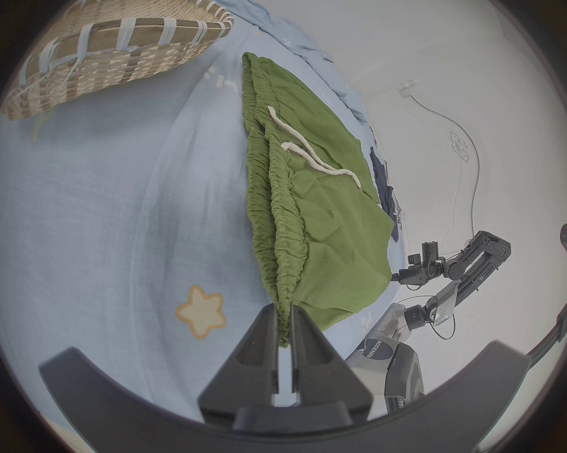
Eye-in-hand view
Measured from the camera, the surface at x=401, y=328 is thirty-seven centimetres away.
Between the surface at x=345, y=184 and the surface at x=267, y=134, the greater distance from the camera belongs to the surface at x=345, y=184.
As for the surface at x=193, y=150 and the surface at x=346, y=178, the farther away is the surface at x=346, y=178.
